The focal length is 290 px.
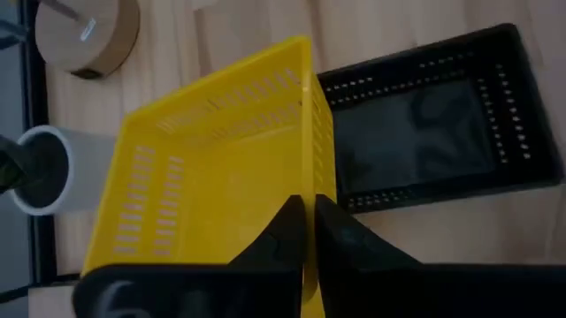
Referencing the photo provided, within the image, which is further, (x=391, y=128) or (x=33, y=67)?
(x=33, y=67)

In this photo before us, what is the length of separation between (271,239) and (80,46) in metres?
0.432

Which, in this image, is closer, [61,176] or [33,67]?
[61,176]

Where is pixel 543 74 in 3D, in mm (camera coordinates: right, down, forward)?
(228, -77, 250)

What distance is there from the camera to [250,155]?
0.194 metres

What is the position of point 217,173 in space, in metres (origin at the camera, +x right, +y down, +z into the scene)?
(-0.049, 0.009, 0.204)

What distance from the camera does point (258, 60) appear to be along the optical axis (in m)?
0.151

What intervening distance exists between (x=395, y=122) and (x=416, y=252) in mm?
123

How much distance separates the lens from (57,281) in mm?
375

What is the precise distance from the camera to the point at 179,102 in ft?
0.598

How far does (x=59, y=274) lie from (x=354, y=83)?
0.448 meters

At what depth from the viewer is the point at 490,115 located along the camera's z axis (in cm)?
25.3

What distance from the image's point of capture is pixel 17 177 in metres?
0.280

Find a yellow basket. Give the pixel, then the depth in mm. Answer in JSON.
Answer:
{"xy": [221, 168], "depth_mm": 203}

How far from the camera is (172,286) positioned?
0.111ft

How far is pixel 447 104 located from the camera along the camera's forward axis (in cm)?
26.3

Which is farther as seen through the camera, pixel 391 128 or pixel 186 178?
pixel 391 128

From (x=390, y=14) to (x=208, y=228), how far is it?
10.64 inches
